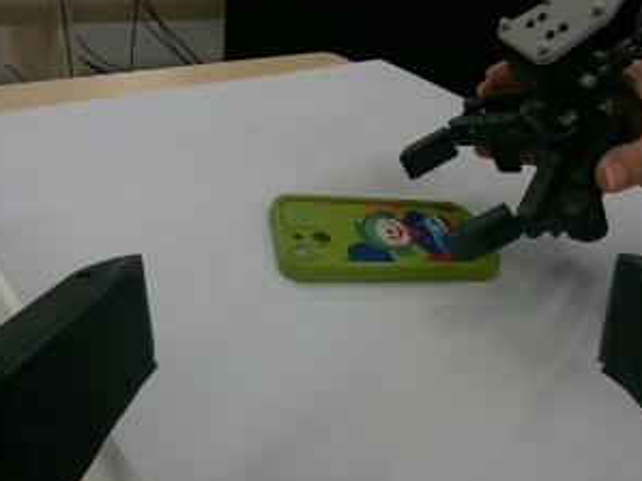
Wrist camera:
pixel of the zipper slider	not in frame
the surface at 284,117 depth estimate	46.5 centimetres
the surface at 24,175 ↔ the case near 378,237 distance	23.4 centimetres
